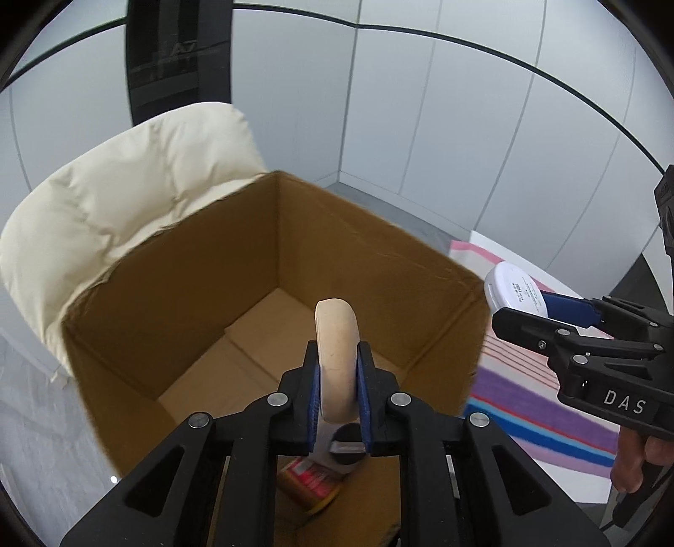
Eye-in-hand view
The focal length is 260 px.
The z-distance from the camera to pixel (474, 424) is 5.9 cm.
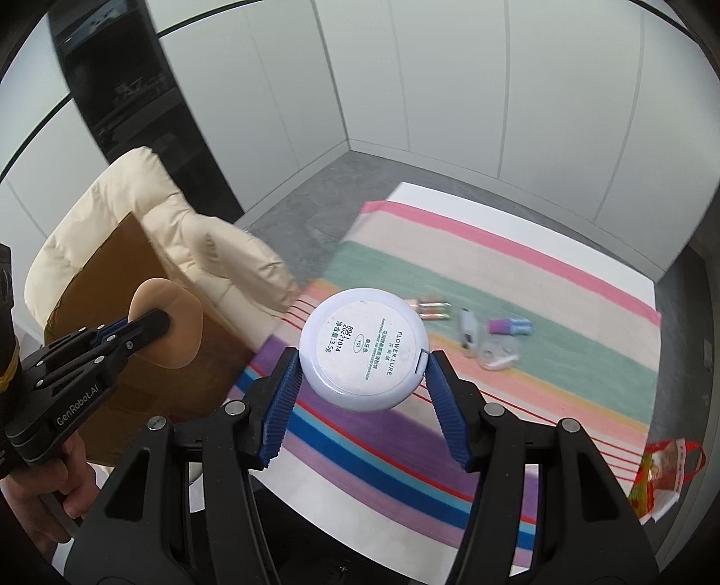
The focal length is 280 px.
The z-distance from the camera to pixel (309, 517) is 22.4 cm.
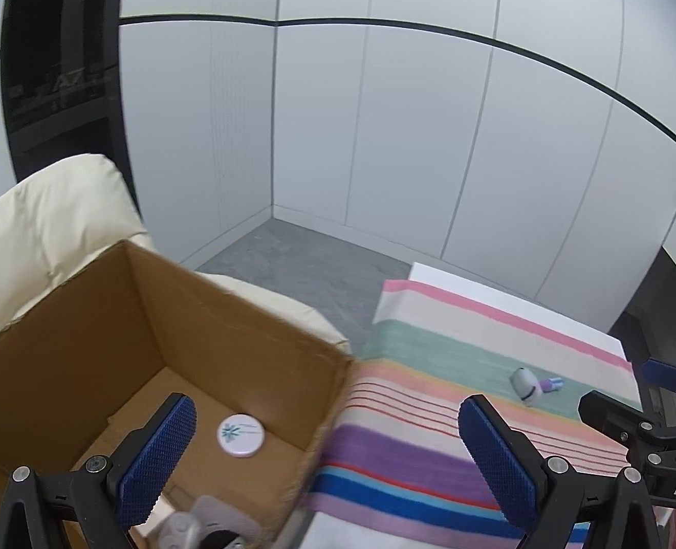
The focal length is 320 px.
The z-distance from the camera to pixel (174, 358) is 37.1 cm.
